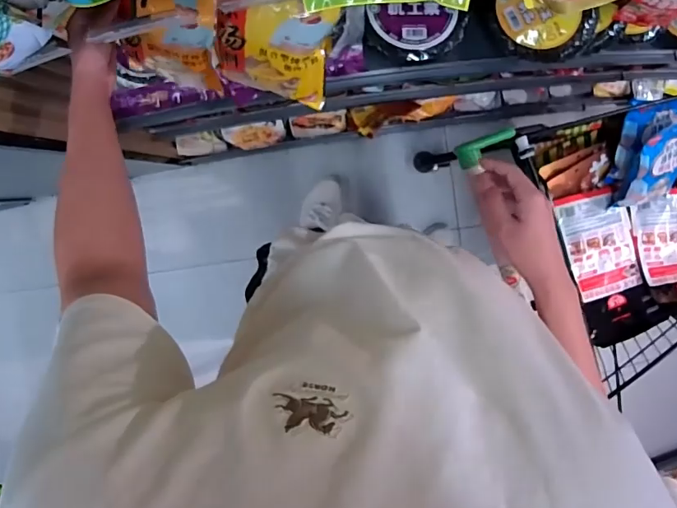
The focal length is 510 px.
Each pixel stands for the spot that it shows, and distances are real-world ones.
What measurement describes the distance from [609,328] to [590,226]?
0.714 ft

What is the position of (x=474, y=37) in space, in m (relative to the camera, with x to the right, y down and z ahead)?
(0.261, -0.413, 0.881)

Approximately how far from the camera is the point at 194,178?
1622 millimetres

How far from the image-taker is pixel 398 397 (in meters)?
0.244

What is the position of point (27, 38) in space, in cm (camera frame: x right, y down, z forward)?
(-29.0, -19.6, 37.3)

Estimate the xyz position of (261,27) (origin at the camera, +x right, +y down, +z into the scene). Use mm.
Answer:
(-90, -261, 540)

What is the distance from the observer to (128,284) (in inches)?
16.61

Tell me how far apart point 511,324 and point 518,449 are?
128 millimetres

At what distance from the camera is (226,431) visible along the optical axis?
21.3 centimetres

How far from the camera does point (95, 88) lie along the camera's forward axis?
497 mm

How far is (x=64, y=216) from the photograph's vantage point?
437mm

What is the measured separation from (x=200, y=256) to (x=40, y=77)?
3.500ft

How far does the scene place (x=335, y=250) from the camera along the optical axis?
44.0 centimetres

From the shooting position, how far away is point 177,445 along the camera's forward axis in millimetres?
202

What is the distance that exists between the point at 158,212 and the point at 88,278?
1325 mm

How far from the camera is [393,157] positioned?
1.657m

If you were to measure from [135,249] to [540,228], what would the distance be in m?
0.404

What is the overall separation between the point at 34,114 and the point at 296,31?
17.77 inches
